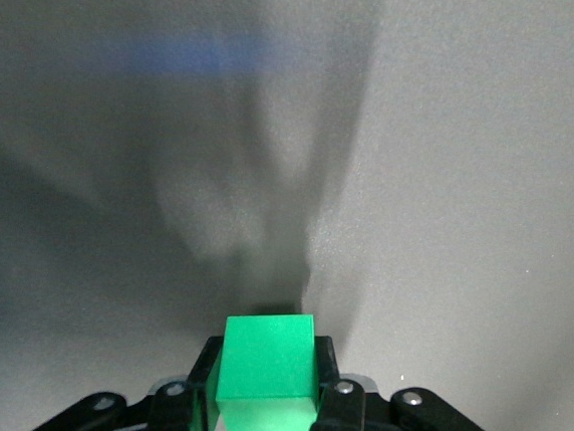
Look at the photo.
Distance of the point at (288, 301) from the lens in cm? No need to be exact. Return JSON. Answer: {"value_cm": 17}
What's nearer the camera in this picture, the point at (371, 207) or the point at (446, 64)? Return JSON. Answer: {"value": "point at (446, 64)"}
Is the separation between the point at (320, 367) and the camera under 5.5 cm? Return JSON. Answer: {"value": false}
What is the depth value of the point at (34, 224) in cm? No need to be exact. Return JSON. Answer: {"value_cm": 13}
